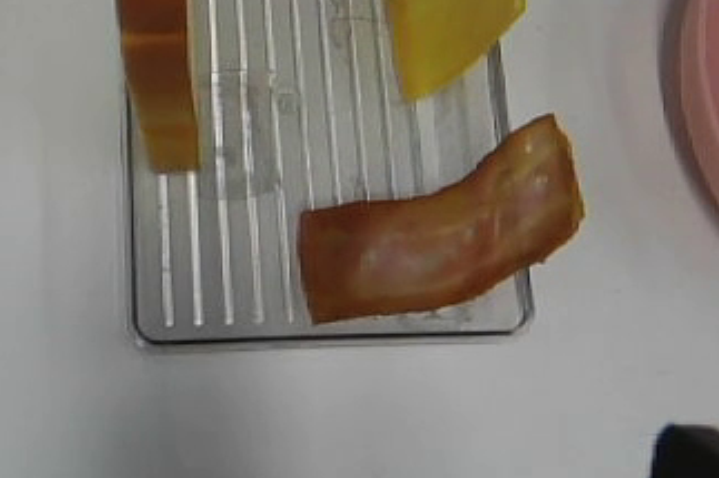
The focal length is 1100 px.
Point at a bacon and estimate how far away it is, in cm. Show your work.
Pixel: (417, 254)
Opposite edges: (305, 289), (575, 179)
Span in the image = √((575 - 305)² + (289 - 179)²) = 292 px
True span ≈ 10.4 cm
Depth = focal length × true span / span in the image = 1100 × 10.4 / 292 = 39.2 cm
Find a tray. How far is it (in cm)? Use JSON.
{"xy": [308, 121], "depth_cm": 42.1}
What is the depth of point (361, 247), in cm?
40.3
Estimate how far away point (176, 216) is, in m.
0.40
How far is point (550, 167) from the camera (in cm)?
34.8
